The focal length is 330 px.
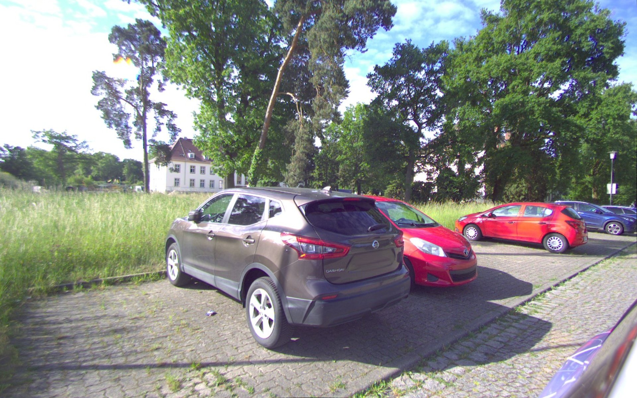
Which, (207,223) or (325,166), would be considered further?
(325,166)

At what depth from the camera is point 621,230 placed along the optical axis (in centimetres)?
1645

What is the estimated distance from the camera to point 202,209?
4839 mm

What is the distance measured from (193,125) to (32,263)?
94.7 ft

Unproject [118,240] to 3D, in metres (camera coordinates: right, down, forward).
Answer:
(-3.79, 0.84, 6.37)

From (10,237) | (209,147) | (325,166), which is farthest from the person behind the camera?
(325,166)

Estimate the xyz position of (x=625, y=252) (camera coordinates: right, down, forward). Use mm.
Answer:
(9762, 1729, 10319)

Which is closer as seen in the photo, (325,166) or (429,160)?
(429,160)

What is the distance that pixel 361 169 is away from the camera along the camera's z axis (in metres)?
62.9

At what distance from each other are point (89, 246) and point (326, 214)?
451 cm

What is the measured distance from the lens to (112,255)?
5956 millimetres

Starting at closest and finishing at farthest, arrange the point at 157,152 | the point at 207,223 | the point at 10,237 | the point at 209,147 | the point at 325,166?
the point at 207,223 → the point at 10,237 → the point at 209,147 → the point at 157,152 → the point at 325,166

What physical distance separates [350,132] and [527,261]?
5234 cm

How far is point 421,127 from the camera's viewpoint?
35504mm

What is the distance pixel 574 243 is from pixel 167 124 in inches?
1676

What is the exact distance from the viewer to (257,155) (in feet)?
92.3

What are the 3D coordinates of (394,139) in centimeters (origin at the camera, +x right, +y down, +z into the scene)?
(782, -522, 3209)

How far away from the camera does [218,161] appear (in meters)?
29.9

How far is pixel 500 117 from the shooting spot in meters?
37.1

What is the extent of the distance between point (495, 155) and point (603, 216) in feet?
77.7

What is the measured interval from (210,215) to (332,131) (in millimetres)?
52073

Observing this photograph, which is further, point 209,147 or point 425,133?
point 425,133

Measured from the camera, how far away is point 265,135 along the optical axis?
2854 centimetres
